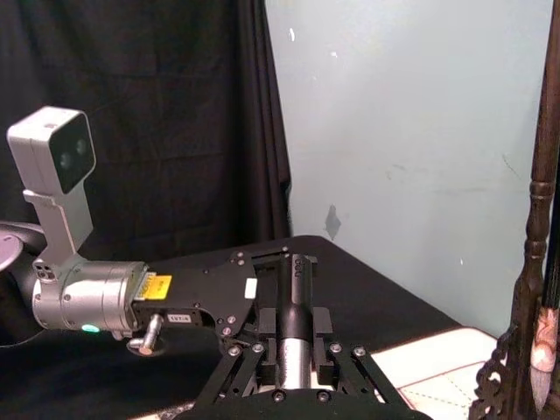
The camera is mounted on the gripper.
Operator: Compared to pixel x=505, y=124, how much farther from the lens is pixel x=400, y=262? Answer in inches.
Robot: 7.2
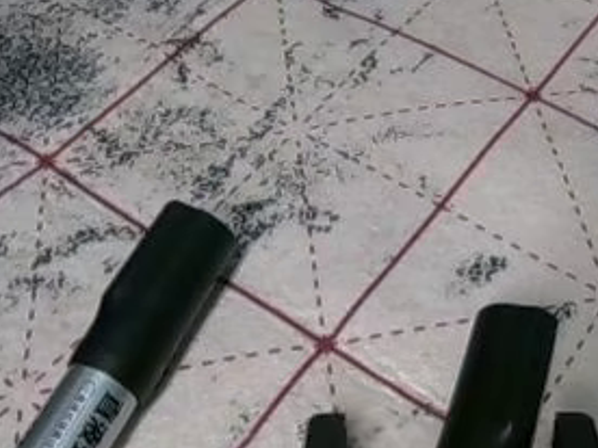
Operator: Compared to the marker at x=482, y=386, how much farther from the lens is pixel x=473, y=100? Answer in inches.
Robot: 2.7
